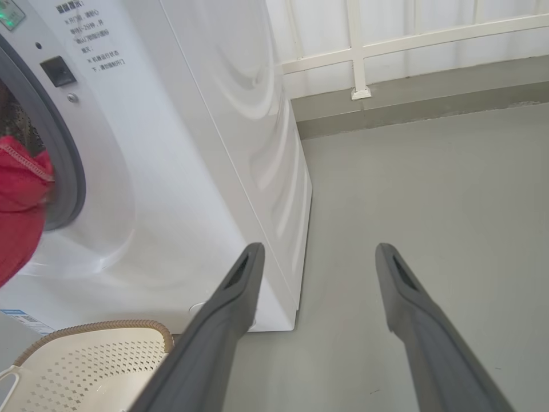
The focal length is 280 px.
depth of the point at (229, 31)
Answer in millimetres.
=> roughly 377 millimetres
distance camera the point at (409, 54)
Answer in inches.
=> roughly 42.9 inches
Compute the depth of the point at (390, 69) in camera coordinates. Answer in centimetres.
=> roughly 113.6 centimetres
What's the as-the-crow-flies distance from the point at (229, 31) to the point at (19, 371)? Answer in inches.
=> roughly 23.6 inches
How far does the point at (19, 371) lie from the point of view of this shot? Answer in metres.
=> roughly 0.455 metres
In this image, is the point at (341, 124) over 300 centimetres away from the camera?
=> no
